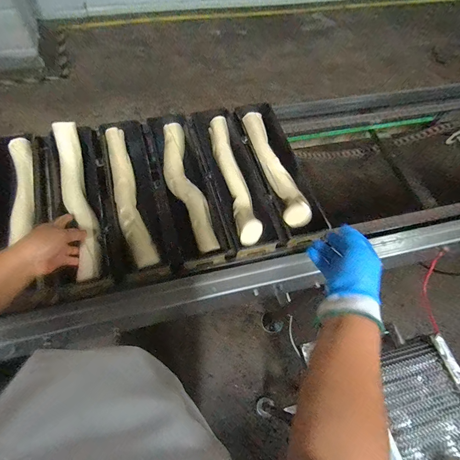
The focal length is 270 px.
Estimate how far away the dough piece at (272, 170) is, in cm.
61.5
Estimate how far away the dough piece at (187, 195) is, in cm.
60.9
